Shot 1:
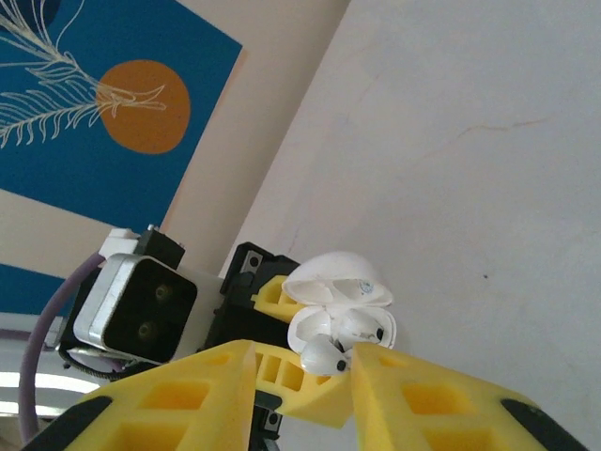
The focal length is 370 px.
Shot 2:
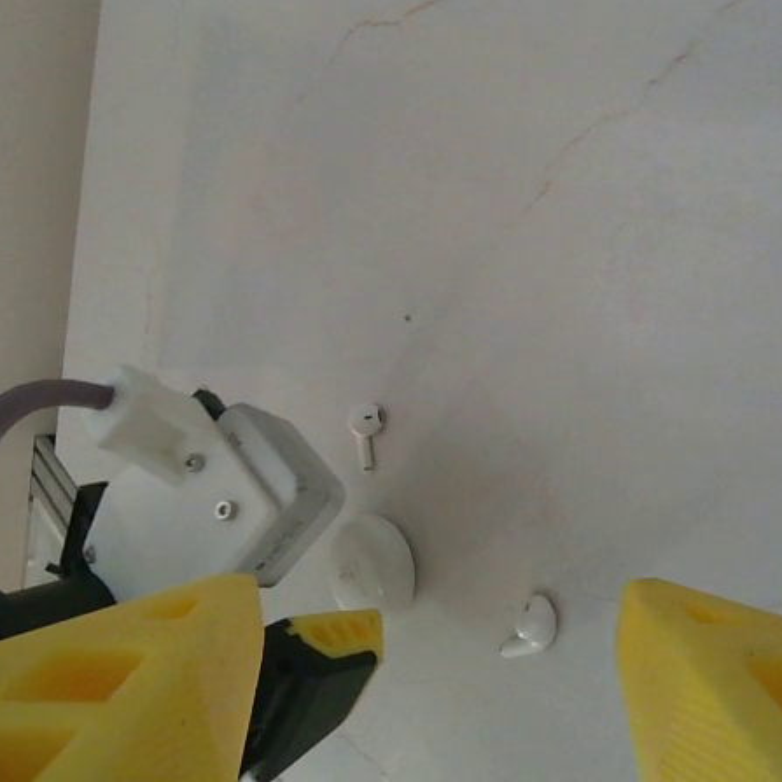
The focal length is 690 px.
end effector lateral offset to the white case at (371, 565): left by 0.029 m
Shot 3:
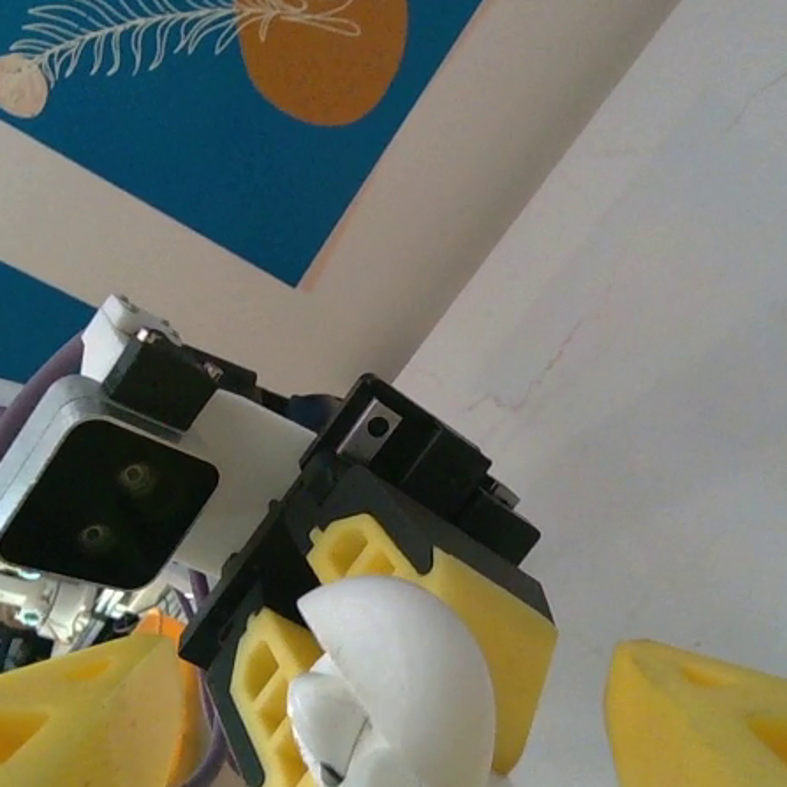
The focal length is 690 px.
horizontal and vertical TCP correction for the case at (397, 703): right by 0.000 m, down by 0.007 m
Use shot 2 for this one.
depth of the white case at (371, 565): 0.304 m
